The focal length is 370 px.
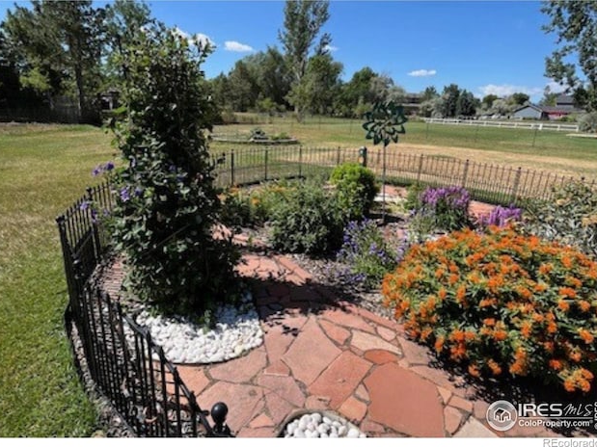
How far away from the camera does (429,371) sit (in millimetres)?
2747

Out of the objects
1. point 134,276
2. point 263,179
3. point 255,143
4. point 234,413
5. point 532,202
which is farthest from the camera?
point 255,143

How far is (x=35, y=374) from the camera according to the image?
2650 millimetres

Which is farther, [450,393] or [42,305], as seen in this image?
[42,305]

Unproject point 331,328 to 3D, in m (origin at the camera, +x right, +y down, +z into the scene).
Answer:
(0.29, 0.93, 3.24)

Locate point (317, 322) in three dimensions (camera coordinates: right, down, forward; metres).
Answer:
(0.17, 0.89, 3.33)

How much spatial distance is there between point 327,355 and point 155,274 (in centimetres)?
159

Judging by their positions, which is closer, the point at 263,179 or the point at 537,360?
the point at 537,360

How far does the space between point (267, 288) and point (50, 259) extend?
9.46 feet

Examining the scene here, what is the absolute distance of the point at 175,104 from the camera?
2974mm

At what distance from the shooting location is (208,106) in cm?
316

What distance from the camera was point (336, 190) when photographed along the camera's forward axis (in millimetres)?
6399

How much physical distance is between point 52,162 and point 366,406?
43.2 feet

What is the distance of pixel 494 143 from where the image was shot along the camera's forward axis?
81.0ft

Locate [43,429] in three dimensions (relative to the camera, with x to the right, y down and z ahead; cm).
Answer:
(-154, 125, 222)

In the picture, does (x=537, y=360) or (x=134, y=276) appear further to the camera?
(x=134, y=276)

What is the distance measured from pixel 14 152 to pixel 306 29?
32.0 m

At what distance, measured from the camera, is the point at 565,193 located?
4828 millimetres

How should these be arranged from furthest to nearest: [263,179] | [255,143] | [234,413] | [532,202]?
[255,143], [263,179], [532,202], [234,413]

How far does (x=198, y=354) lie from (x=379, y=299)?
6.13ft

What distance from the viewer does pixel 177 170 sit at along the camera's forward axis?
303 centimetres

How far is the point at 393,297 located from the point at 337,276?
1393 millimetres

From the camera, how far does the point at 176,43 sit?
2.92m
